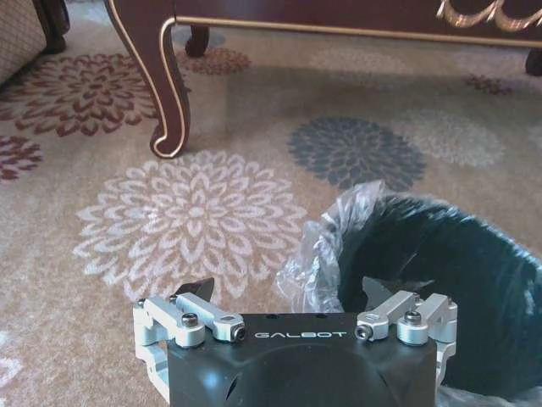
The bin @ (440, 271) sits 0.386 metres from the camera.
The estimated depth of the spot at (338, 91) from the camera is 1.180 metres.
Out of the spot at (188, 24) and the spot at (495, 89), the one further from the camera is the spot at (495, 89).
